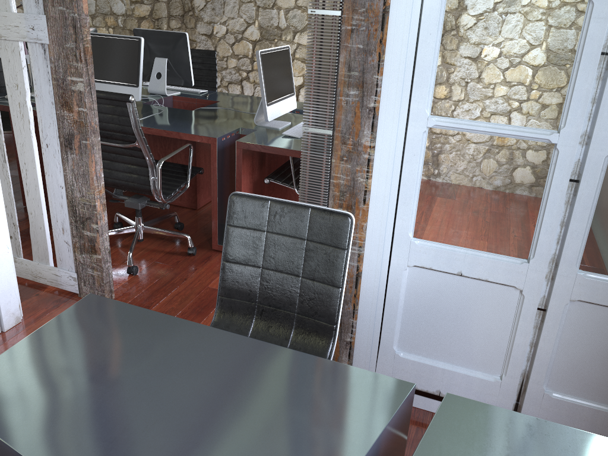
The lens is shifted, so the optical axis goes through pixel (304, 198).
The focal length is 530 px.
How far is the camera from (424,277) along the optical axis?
1949mm

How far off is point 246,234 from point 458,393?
1061 millimetres

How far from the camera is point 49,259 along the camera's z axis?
274cm

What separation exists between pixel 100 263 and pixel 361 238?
1.40m

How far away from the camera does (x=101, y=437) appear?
1092mm

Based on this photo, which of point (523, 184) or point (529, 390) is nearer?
point (523, 184)

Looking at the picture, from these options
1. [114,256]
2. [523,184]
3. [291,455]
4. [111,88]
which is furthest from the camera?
[111,88]

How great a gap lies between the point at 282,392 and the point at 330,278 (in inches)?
18.6

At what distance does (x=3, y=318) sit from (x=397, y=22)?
2.15 metres

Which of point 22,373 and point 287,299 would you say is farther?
point 287,299

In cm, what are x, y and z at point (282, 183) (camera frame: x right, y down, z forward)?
(-13, -9, 317)

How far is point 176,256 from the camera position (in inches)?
127

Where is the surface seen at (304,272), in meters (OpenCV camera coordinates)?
(0.00, 0.24, 1.68)

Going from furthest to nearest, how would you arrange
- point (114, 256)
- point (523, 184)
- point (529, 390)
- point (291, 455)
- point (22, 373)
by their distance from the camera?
point (114, 256) > point (529, 390) > point (523, 184) > point (22, 373) > point (291, 455)

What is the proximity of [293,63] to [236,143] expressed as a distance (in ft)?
7.11

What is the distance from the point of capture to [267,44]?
4955 mm

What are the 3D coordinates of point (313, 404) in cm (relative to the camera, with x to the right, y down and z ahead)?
(2, 47, 121)

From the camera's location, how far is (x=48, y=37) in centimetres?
227

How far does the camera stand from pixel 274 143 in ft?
9.79

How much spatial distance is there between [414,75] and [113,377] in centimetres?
125

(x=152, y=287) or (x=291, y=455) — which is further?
(x=152, y=287)

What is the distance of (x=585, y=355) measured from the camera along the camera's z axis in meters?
1.83

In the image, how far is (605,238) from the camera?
1.68m
